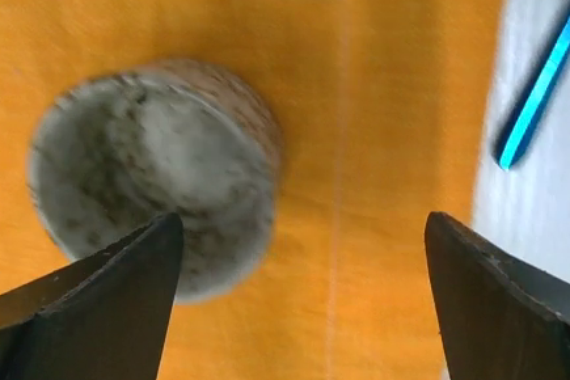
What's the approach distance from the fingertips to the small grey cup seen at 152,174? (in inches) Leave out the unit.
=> 1.1
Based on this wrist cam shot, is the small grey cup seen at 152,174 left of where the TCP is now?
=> Yes.
